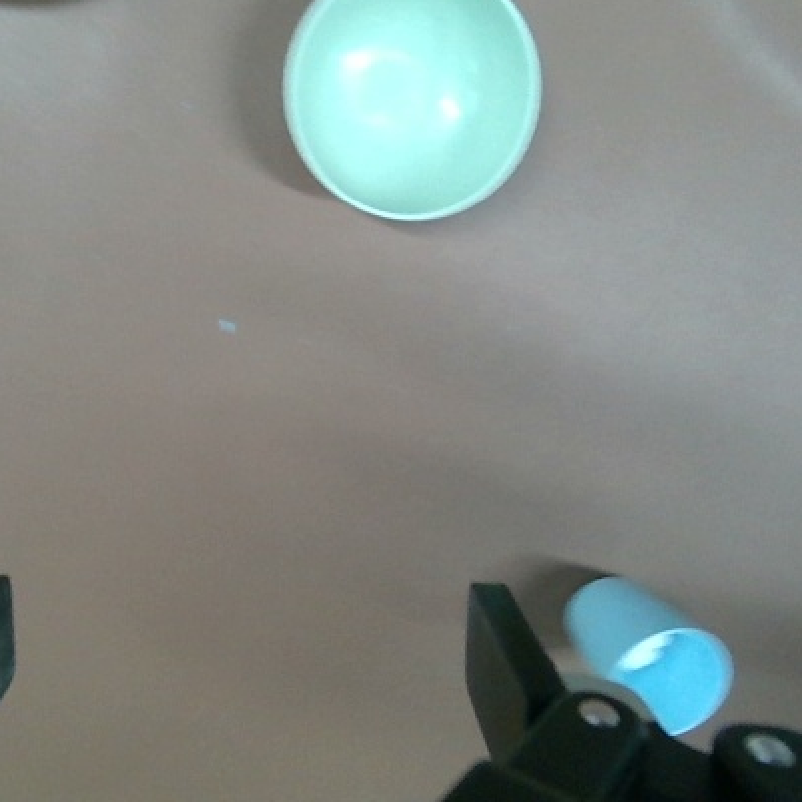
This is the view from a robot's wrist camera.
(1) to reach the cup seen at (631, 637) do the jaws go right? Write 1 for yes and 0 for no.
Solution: 1
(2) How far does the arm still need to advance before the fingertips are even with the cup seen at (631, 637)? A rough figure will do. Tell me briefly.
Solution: Roughly 30 centimetres ahead of the tips.
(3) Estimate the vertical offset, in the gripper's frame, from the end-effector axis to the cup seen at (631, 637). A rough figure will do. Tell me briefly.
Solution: 15 centimetres down.
